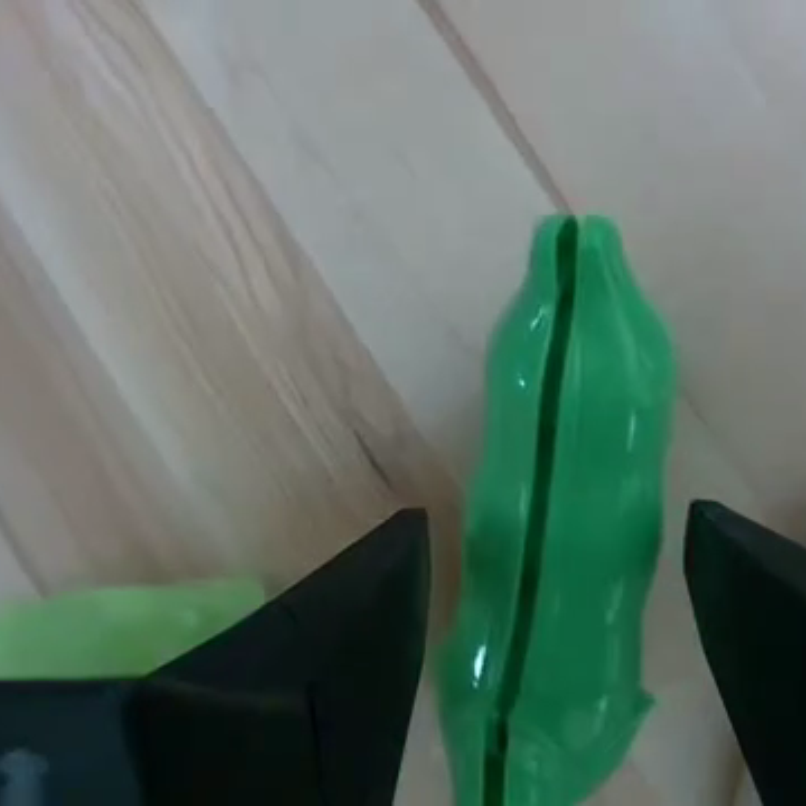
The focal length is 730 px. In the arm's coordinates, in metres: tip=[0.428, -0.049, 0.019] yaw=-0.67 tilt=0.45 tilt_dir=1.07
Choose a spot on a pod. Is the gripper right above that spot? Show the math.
Pod: pixel (551, 493)
Where the gripper would land: (553, 537)
Error right in the picture ~ 0.000 m
Error up in the picture ~ 0.006 m
Picture right, in the arm's axes = (cos(yaw), sin(yaw)) = (cos(-0.67), sin(-0.67)) = (0.784, -0.621)
Picture up, in the arm's axes = (-sin(yaw), cos(yaw)) = (0.621, 0.784)
Move = error right * picture right + error up * picture up = 0.000 * (0.784, -0.621) + 0.006 * (0.621, 0.784) = (0.004, 0.005) m
Target = tip + move = (0.428, -0.049) + (0.004, 0.005) = (0.432, -0.044) m
Distance to move = sqrt(0.004**2 + 0.005**2) = 0.006 m
Lined up (within 0.02 m)? 0.006 < 0.02, so yes
